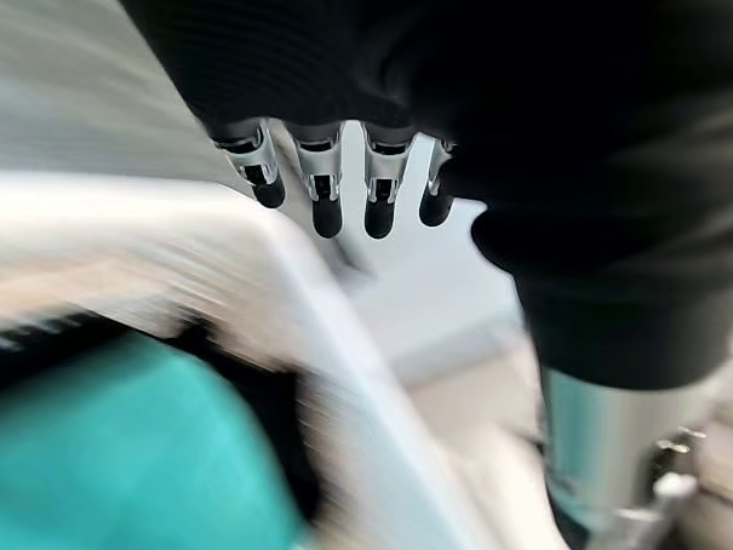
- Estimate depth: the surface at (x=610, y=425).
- 64 millimetres
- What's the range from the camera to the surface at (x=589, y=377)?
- 63 millimetres
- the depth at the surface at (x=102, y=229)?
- 175 millimetres
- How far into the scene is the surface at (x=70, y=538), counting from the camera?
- 132 millimetres
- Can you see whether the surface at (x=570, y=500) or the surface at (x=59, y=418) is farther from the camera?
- The surface at (x=59, y=418)
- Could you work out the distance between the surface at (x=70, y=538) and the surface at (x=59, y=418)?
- 47 millimetres
